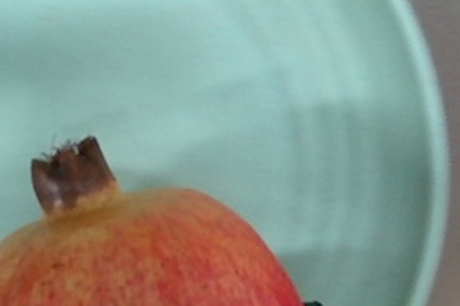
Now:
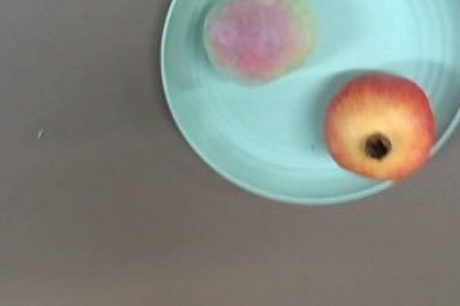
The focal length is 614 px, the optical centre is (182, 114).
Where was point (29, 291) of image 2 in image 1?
out of view
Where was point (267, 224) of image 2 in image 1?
out of view
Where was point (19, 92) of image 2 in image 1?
out of view
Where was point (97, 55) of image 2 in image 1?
out of view
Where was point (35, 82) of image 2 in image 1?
out of view
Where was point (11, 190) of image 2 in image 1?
out of view
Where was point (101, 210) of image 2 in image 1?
out of view
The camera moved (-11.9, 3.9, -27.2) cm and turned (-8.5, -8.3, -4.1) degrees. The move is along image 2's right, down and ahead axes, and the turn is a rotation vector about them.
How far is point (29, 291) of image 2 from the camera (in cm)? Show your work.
Same point in image 1: out of view, so can't triangulate
Estimated depth ~ 58.2 cm
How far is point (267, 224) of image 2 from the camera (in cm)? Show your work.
Same point in image 1: out of view, so can't triangulate
Estimated depth ~ 52.1 cm
